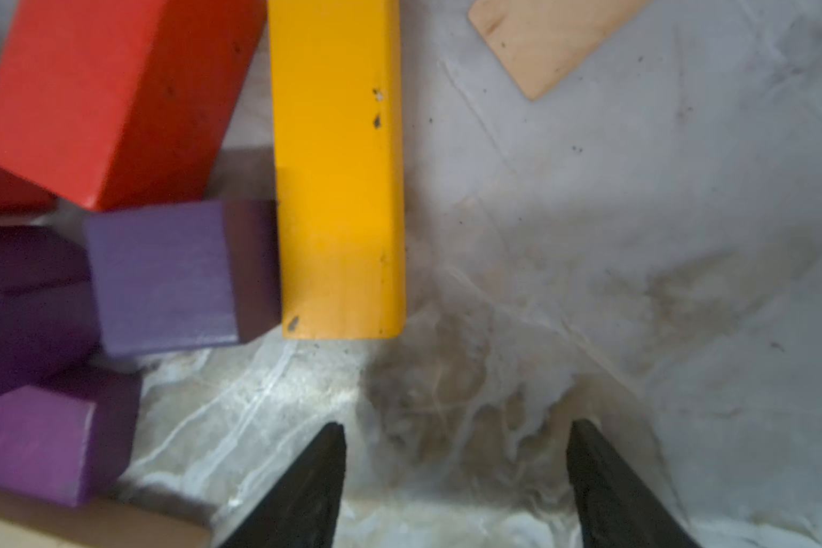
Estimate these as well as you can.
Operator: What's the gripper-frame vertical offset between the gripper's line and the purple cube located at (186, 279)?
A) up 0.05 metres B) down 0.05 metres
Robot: A)
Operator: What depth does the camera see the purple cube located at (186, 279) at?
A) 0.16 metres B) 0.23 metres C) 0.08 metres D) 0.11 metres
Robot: C)
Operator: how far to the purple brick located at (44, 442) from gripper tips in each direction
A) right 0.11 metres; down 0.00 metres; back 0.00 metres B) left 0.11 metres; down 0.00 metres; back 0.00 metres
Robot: B)
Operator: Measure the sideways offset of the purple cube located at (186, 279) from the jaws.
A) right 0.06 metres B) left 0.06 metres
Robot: B)
